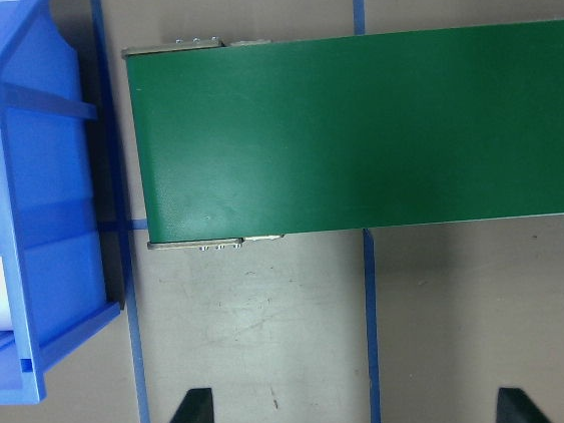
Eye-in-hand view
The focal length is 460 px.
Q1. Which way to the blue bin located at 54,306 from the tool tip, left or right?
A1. Looks like left.

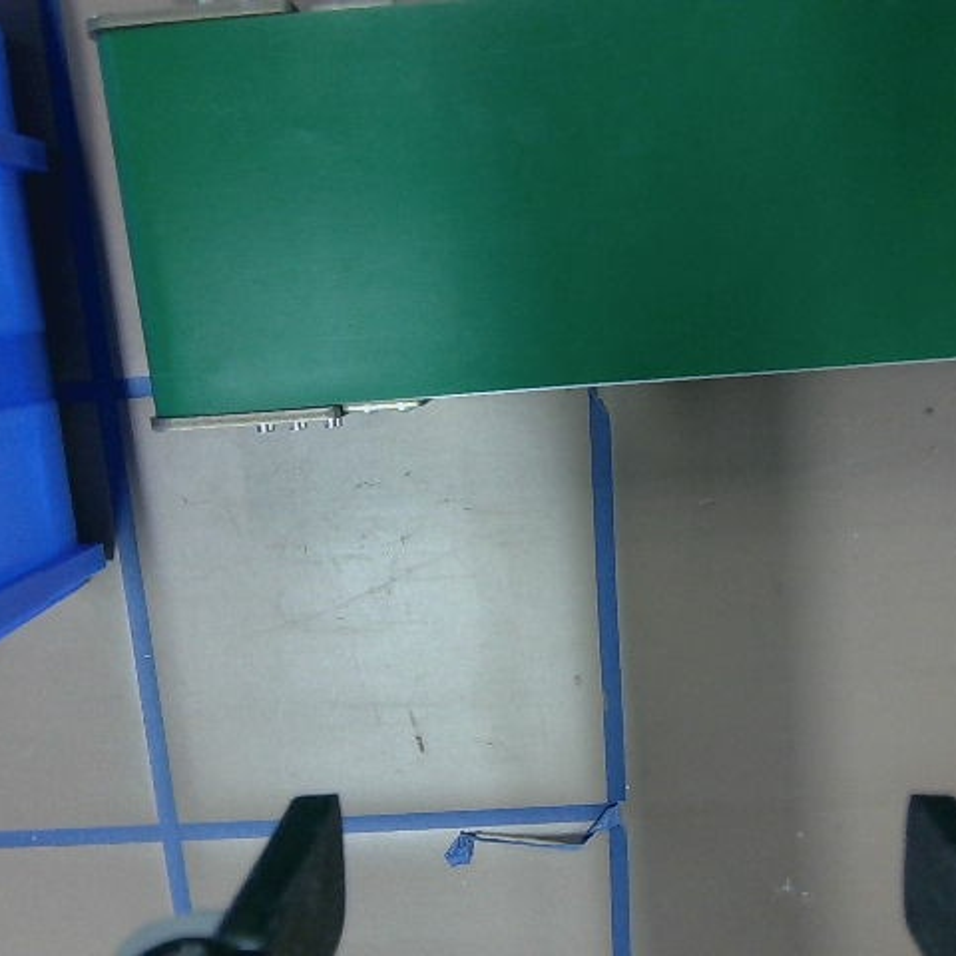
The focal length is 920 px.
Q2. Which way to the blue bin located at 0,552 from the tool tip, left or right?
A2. Looks like left.

